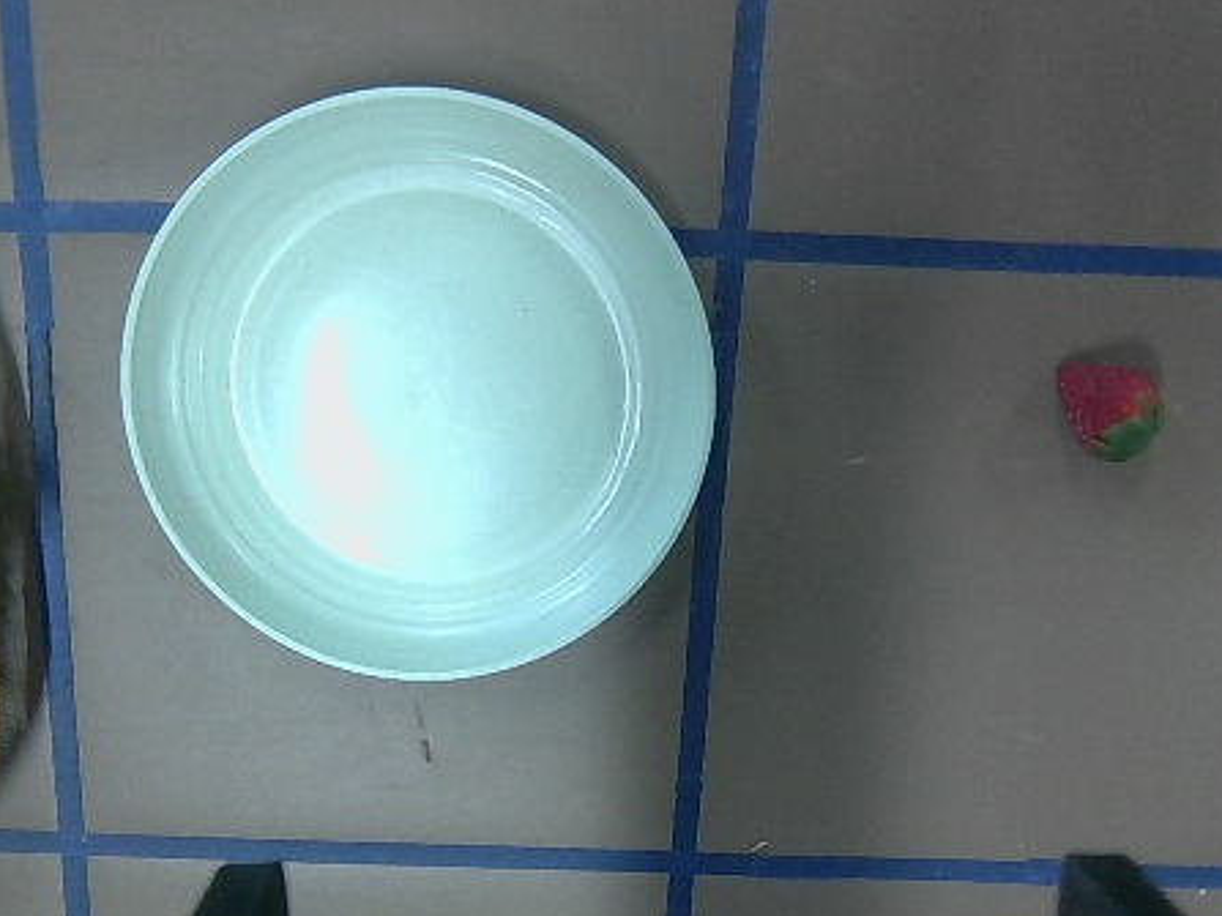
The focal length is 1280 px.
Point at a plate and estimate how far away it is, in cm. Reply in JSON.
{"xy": [422, 375], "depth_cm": 44.2}
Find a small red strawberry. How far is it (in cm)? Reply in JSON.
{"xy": [1114, 403], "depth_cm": 42.7}
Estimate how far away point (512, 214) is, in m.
0.427
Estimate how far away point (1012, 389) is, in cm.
45.4
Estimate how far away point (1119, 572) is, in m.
0.473
